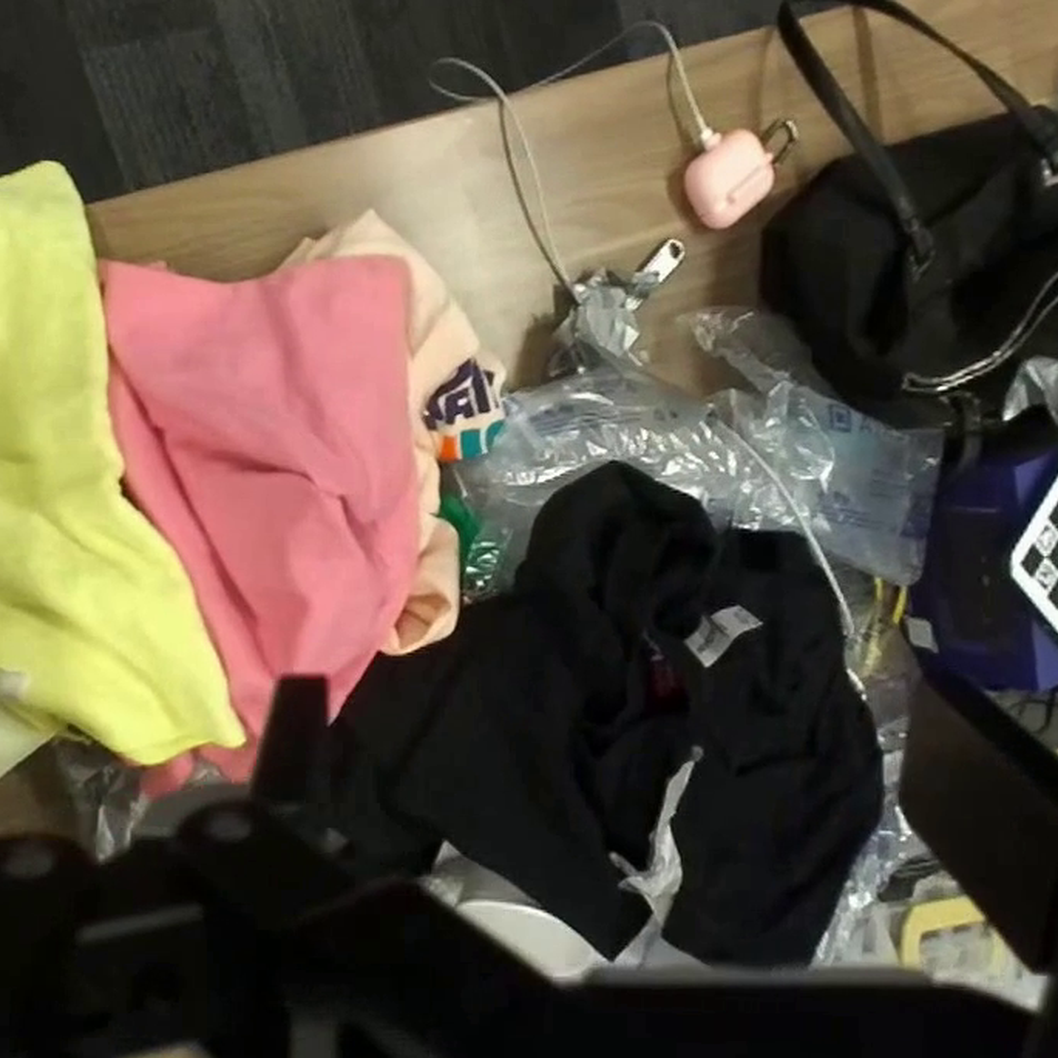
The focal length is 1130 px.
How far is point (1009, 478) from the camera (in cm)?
81.1
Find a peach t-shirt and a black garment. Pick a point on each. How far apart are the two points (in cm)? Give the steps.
Peach t-shirt: pixel (428, 308), depth ≈ 65.4 cm
Black garment: pixel (589, 697), depth ≈ 63.8 cm
Offset across the image ≈ 24.1 cm
Depth offset = 65.4 - 63.8 = 1.6 cm
Straight-line distance = √(offset across the image² + depth offset²) = √(24.1² + 1.6²) = 24.2 cm
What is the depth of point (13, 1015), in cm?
8.9
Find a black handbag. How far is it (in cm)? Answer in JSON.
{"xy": [1023, 246], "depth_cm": 81.4}
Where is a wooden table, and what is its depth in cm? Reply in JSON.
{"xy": [465, 172], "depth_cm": 72.6}
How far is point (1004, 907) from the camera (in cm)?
13.6
